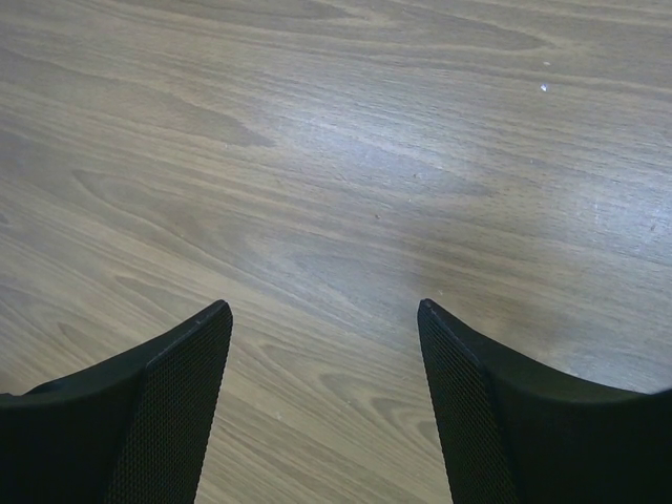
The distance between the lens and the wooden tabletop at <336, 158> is 240 millimeters.
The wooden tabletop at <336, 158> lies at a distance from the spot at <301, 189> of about 29 millimeters.
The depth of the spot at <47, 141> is 345 millimeters.
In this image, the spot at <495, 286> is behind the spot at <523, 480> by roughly 145 millimeters.
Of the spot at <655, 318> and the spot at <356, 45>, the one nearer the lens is the spot at <655, 318>.
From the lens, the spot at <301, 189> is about 251 millimeters away.
